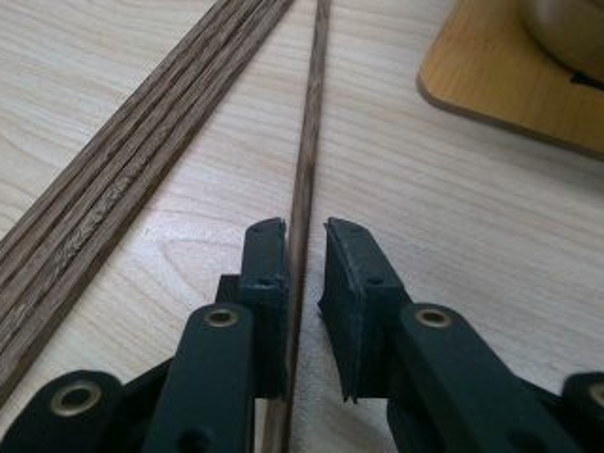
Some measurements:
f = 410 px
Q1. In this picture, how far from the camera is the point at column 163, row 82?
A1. 14.7cm or so.

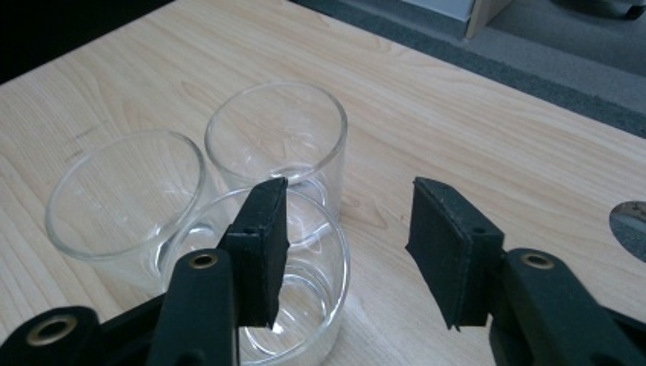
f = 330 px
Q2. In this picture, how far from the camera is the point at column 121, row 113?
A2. 31.5cm or so.

